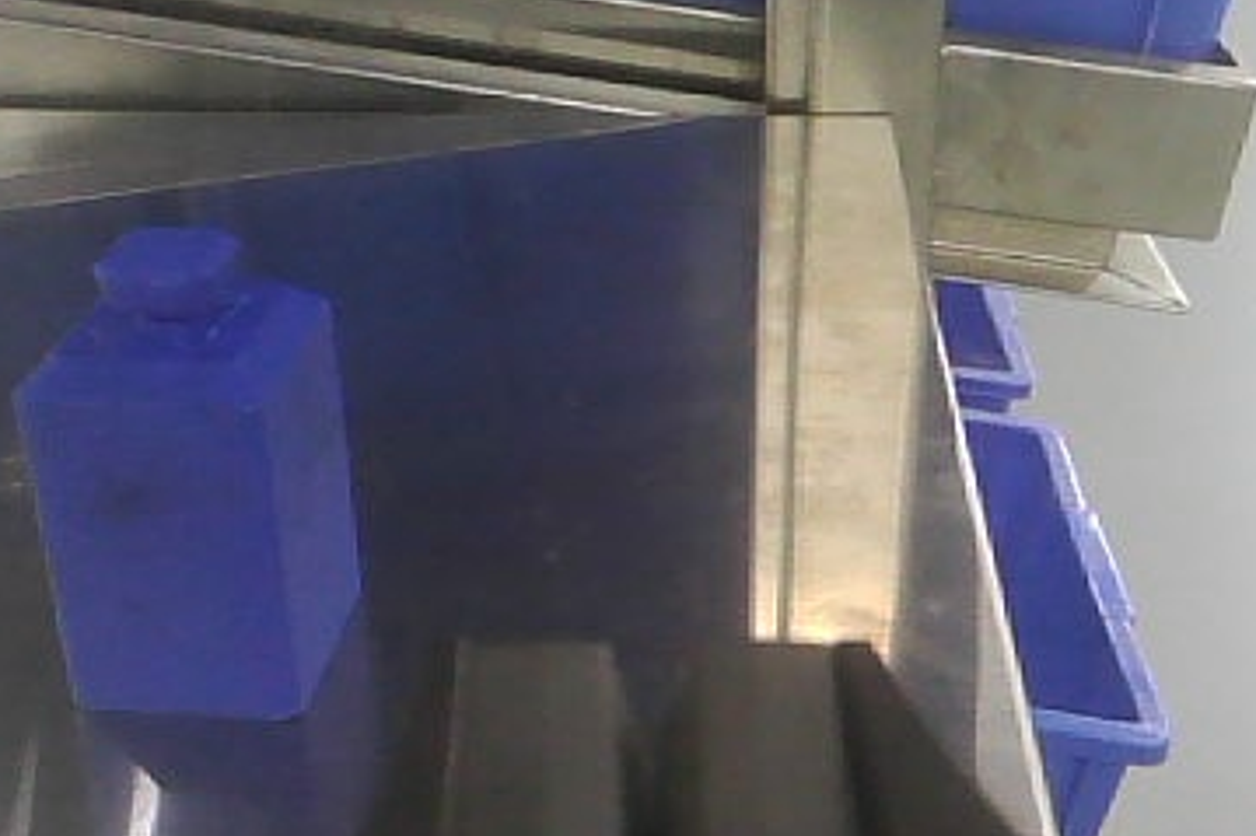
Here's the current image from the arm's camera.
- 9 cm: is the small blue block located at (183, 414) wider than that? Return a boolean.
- False
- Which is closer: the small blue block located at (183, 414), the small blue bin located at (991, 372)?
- The nearer one is the small blue block.
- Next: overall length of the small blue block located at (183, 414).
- 9 cm, roughly.
